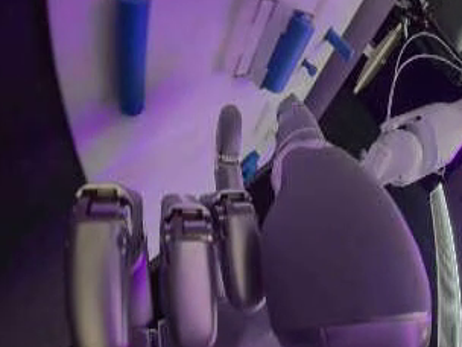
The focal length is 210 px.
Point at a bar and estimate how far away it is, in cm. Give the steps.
Position in the image: (289, 50)
Edge pixels: (268, 90), (306, 14)
Apparent size = √((306 − 268)² + (90 − 14)²) = 85 px
Actual size ≈ 6.2 cm
Depth = focal length × actual size / apparent size = 210 × 6.2 / 85 = 15.3 cm
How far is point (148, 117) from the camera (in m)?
0.122
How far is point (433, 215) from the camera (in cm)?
233.9
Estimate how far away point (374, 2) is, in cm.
34.3
